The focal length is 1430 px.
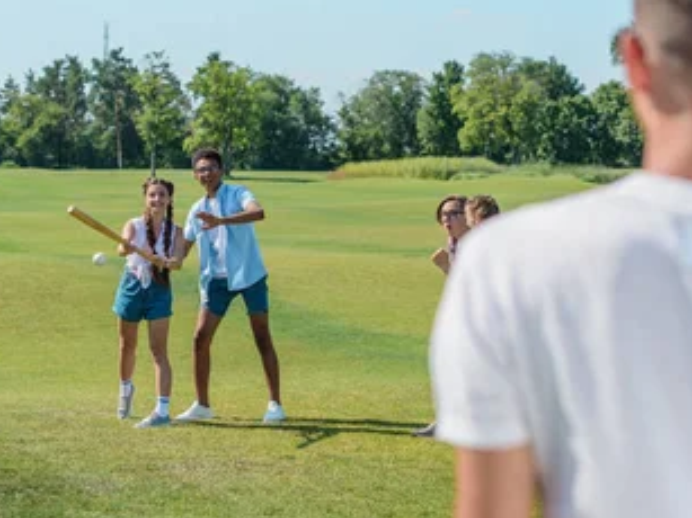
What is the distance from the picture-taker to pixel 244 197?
11457 mm

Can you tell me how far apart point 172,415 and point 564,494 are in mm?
10885

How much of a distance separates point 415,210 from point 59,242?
45.2 ft

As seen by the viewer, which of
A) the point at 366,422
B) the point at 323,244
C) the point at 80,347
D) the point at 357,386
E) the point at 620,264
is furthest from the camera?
the point at 323,244

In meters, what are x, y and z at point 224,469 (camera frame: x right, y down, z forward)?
(-0.80, 1.39, 9.42)

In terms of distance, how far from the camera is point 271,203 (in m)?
49.8

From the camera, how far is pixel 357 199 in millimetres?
52797

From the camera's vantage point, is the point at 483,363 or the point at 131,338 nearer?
the point at 483,363

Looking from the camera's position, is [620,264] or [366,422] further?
[366,422]

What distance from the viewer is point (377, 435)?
10859 millimetres

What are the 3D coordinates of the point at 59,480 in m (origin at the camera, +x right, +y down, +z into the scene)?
(-1.79, 1.39, 8.94)

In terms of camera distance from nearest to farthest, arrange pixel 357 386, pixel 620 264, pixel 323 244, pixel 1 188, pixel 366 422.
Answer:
pixel 620 264
pixel 366 422
pixel 357 386
pixel 323 244
pixel 1 188

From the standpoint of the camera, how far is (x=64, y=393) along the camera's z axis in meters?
14.1

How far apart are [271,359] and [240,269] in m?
0.78

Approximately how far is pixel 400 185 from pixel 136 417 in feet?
165

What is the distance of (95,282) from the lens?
74.9ft

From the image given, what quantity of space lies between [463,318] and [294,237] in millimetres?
34975

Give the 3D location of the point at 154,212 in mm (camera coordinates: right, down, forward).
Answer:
(-1548, -373, 11601)

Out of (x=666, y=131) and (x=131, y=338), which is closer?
(x=666, y=131)

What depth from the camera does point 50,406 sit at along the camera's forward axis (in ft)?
40.9

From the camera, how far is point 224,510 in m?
8.26

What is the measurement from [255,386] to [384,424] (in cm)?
345

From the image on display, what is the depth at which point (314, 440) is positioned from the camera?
34.8 feet
